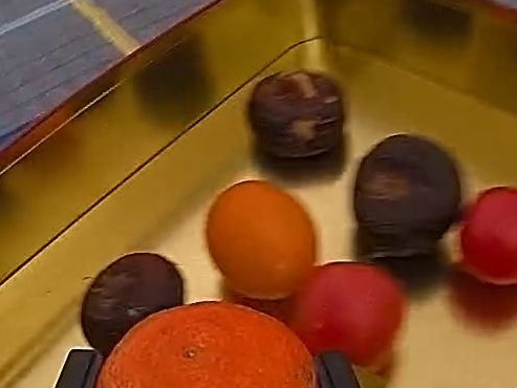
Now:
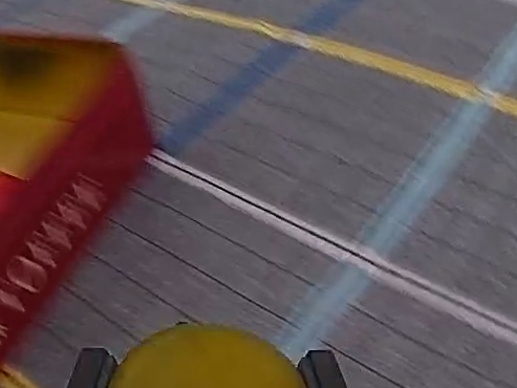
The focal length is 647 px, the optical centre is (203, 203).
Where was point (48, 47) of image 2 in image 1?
out of view
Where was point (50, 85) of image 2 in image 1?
out of view
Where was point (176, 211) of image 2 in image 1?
out of view
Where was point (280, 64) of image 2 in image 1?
out of view
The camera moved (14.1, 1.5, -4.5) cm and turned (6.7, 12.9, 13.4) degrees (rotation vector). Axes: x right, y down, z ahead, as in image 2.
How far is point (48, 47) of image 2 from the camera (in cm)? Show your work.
In image 1: out of view, so can't triangulate
Depth ≈ 27.9 cm
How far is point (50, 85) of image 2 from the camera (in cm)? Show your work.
In image 1: out of view, so can't triangulate
Depth ≈ 29.6 cm
